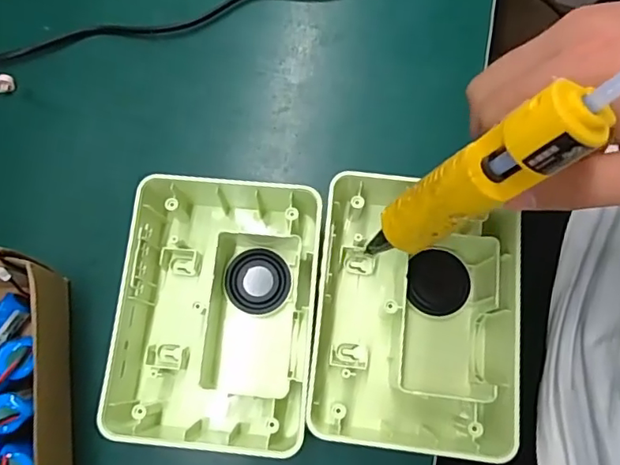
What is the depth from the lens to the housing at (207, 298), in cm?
30.9
